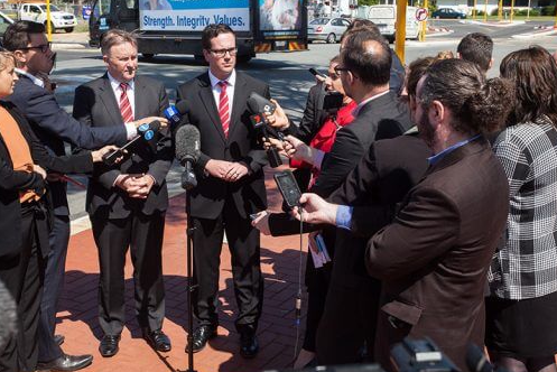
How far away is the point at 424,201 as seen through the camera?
2297 mm

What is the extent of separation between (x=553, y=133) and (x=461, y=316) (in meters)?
1.13

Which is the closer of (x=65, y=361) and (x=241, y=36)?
(x=65, y=361)

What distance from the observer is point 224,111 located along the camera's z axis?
4345 millimetres

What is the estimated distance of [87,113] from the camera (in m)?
4.20

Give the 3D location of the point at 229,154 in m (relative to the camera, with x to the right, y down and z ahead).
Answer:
(-0.33, -0.22, 4.34)

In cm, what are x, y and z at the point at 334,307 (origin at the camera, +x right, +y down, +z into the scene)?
(27, 58, 310)

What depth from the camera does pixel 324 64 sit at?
24.9m

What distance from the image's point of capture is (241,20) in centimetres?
1913

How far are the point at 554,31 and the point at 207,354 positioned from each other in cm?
5223

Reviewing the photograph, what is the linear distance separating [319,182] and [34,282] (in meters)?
1.86

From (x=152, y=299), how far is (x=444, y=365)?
128 inches

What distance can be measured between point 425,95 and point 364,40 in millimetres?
799

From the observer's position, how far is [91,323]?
4853 millimetres

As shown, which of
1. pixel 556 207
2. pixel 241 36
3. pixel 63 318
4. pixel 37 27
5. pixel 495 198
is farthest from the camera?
pixel 241 36

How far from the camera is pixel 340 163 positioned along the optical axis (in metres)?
3.04

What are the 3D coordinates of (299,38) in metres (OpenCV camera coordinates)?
(0.67, -4.68, 20.49)

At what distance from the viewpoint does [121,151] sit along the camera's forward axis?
3.93m

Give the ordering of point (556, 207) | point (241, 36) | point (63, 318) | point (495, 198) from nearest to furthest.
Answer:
point (495, 198) < point (556, 207) < point (63, 318) < point (241, 36)

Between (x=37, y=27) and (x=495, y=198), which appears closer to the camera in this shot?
(x=495, y=198)

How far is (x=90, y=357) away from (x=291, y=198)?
212cm

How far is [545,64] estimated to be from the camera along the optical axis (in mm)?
3147

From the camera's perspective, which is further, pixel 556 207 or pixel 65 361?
pixel 65 361
